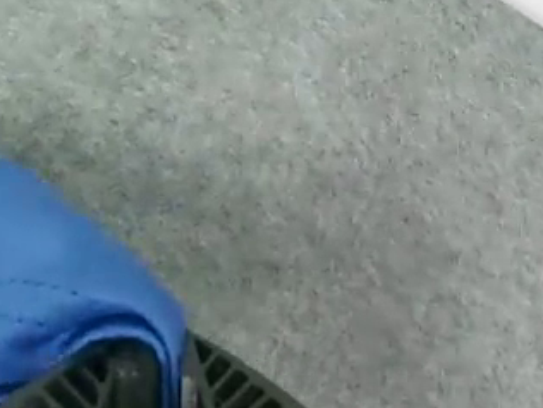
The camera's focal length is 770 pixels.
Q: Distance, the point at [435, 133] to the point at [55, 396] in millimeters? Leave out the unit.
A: 324
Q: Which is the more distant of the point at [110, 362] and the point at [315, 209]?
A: point at [315, 209]
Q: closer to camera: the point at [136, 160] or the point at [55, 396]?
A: point at [55, 396]
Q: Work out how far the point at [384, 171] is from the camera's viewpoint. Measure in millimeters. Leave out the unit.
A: 391
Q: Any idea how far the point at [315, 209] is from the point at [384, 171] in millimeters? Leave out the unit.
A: 45
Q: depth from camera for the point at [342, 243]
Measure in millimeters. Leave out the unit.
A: 373
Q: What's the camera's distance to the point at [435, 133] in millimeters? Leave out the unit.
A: 407
